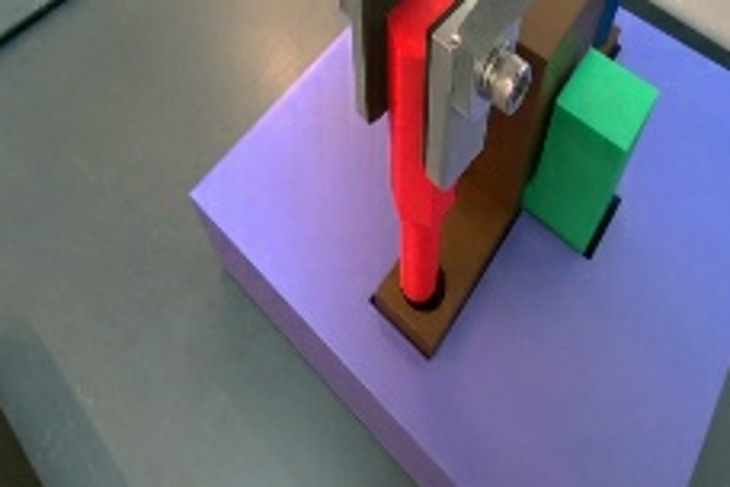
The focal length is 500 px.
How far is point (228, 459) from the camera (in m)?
0.246
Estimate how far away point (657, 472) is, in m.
0.188
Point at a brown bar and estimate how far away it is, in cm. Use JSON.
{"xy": [542, 49], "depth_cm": 17.0}
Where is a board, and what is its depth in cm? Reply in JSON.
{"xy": [296, 219], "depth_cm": 23.8}
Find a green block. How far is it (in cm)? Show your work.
Location: (590, 148)
Endpoints: (546, 134), (623, 165)
Size in the image = √((623 − 546)² + (165 − 134)²) = 83 px
Actual size ≈ 3.1 cm
Depth = focal length × actual size ÷ size in the image = 500 × 3.1 ÷ 83 = 18.7 cm
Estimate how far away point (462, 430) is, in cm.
19.6
